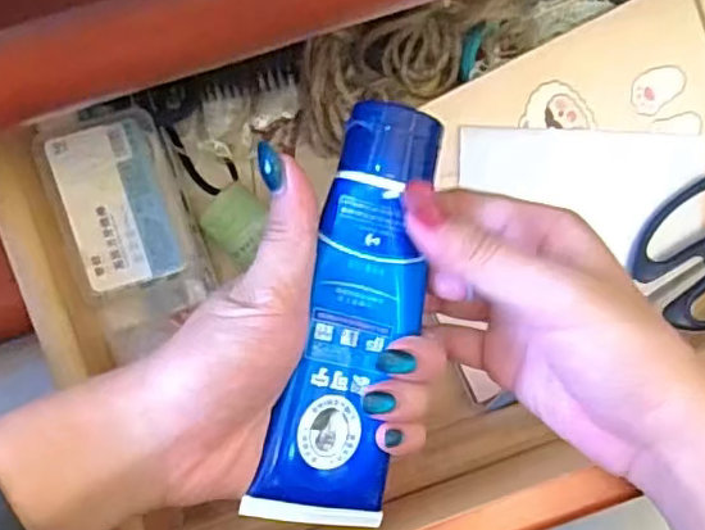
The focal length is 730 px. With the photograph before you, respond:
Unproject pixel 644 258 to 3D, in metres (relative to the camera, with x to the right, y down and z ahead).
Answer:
(0.171, -0.002, 0.423)

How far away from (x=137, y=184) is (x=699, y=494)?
0.973ft

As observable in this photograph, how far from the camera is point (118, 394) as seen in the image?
230 mm

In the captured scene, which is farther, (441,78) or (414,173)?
(441,78)

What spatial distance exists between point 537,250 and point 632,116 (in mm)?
213

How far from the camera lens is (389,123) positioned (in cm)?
26.0

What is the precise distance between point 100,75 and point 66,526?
148 mm

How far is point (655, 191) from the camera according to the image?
1.399ft

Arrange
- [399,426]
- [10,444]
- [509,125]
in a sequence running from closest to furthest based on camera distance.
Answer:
[10,444] < [399,426] < [509,125]

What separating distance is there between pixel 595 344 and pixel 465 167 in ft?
0.710

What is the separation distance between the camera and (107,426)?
227 mm

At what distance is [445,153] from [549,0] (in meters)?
0.092

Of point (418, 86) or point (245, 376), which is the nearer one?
point (245, 376)

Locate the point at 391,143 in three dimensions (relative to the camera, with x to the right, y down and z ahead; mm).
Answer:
(14, -39, 261)

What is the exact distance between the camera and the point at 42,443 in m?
0.222

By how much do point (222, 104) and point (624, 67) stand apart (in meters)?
0.230

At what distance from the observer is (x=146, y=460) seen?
9.04 inches

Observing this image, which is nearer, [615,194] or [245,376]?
[245,376]

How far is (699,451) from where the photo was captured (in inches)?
8.58

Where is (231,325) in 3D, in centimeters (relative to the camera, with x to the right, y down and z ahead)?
(-3.8, 2.1, 23.6)

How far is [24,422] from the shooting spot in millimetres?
223

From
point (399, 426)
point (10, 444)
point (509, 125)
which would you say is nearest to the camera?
point (10, 444)

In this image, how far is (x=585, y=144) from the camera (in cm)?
42.7
